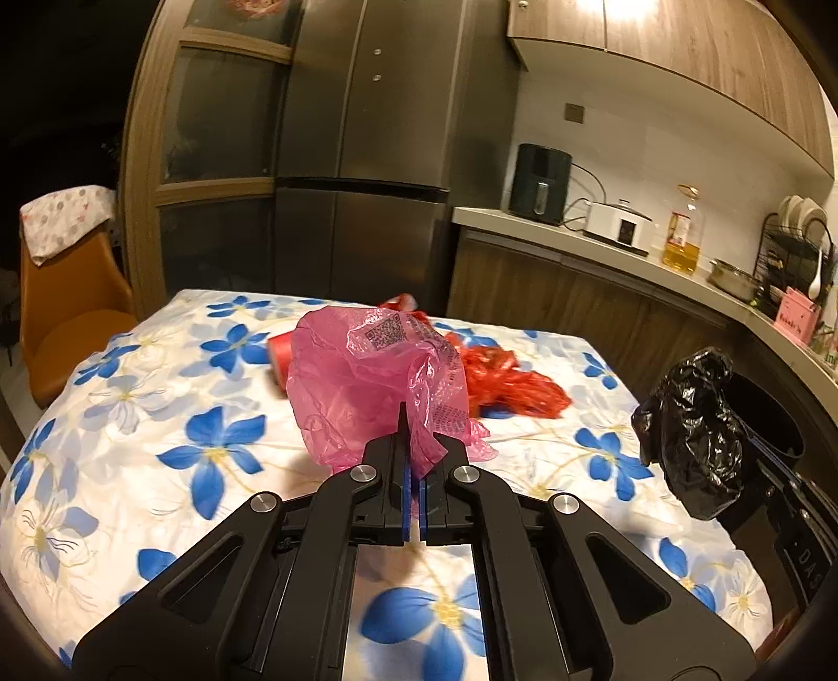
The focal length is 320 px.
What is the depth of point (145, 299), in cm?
77.6
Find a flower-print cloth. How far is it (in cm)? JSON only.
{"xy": [173, 424], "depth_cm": 20.5}
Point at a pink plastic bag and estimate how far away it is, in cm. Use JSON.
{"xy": [359, 362], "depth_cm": 11.2}
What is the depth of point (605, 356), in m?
0.83
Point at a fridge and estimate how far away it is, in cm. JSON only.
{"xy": [403, 93], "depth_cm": 71.8}
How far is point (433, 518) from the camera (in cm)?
7.0
